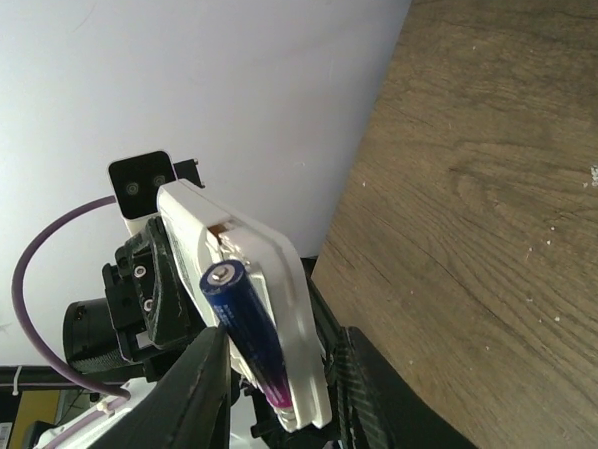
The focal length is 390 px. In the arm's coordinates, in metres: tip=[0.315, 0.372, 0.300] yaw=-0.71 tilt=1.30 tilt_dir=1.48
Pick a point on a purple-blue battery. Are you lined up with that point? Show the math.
Purple-blue battery: at (228, 291)
Going straight down, the gripper lands at: (294, 349)
Offset right in the picture ≈ 0.010 m, ignoring height (the point only appears left of the landing spot because of the viewpoint)
Offset up in the picture ≈ 0.010 m
Picture right, in the arm's axes = (cos(yaw), sin(yaw)) = (cos(-0.71), sin(-0.71)) = (0.758, -0.652)
Picture up, in the arm's axes = (-sin(yaw), cos(yaw)) = (0.652, 0.758)
Move = offset right × picture right + offset up × picture up = 0.010 × (0.758, -0.652) + 0.010 × (0.652, 0.758) = (0.014, 0.001) m
Target = tip + move = (0.315, 0.372) + (0.014, 0.001) = (0.329, 0.373) m
Length of the move = √(0.014² + 0.001²) = 0.014 m
Lined up (within 0.02 m)? 0.014 < 0.02, so yes
